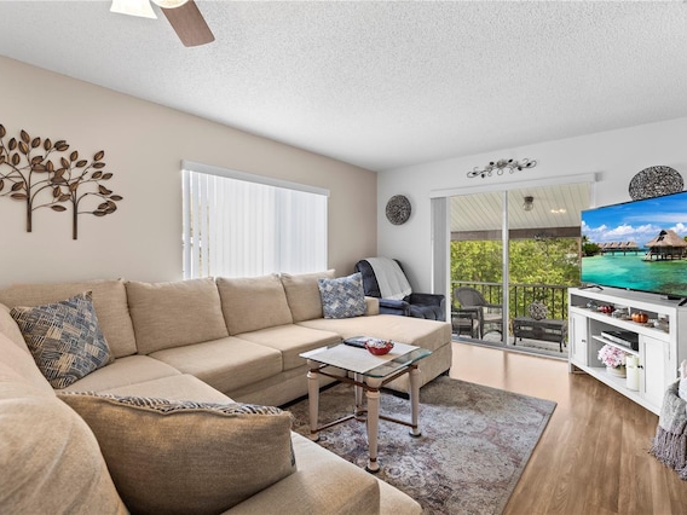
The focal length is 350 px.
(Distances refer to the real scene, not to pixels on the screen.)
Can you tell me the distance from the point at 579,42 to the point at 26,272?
3840mm

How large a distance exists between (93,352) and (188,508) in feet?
5.76

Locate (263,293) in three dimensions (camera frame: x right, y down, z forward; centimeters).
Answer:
(-75, 34, 334)

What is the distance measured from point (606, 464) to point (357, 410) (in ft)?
4.98

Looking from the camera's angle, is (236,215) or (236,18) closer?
(236,18)

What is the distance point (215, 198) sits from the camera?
3.46m

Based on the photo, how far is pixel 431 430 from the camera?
2.36 metres

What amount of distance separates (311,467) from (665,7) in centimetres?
268

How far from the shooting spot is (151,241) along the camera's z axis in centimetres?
304

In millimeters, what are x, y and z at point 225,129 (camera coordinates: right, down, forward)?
(-1168, -1271, 3526)

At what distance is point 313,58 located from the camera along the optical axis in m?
2.28

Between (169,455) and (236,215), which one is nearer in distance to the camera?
(169,455)

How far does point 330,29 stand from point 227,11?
548 mm

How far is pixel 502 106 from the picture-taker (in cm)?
301

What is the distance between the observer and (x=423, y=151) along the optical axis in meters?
4.40

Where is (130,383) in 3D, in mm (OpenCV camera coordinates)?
(-1150, 682, 1928)

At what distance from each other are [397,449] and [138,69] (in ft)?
9.98

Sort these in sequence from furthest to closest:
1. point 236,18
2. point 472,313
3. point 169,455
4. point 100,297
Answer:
point 472,313 → point 100,297 → point 236,18 → point 169,455

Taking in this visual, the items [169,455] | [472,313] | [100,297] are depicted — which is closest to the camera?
[169,455]

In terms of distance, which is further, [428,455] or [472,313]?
[472,313]

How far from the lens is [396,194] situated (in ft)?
17.4

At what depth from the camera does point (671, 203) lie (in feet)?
8.52

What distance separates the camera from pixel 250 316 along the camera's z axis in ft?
10.3
